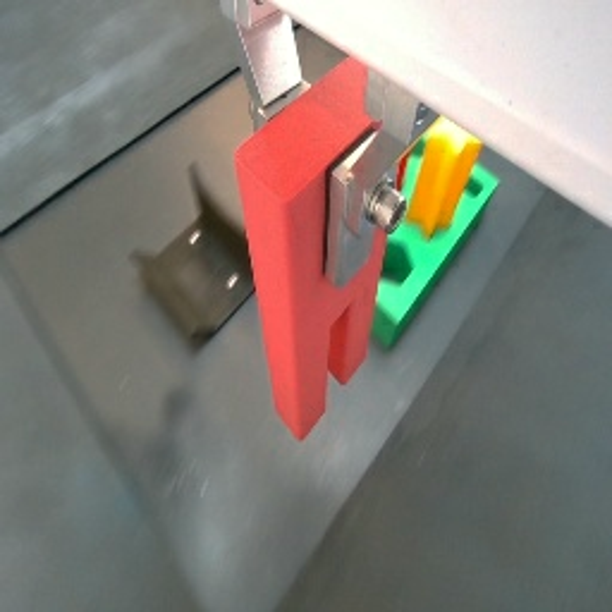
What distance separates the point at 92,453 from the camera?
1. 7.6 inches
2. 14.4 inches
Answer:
2
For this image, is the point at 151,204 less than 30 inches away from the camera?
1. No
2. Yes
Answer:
2
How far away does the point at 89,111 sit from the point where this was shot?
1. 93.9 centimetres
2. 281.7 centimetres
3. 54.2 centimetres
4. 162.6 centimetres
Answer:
3
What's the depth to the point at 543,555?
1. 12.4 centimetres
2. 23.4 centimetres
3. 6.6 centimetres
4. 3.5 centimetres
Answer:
2
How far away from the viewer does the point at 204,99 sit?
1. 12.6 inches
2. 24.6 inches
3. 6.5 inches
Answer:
2
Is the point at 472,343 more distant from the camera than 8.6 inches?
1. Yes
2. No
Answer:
1
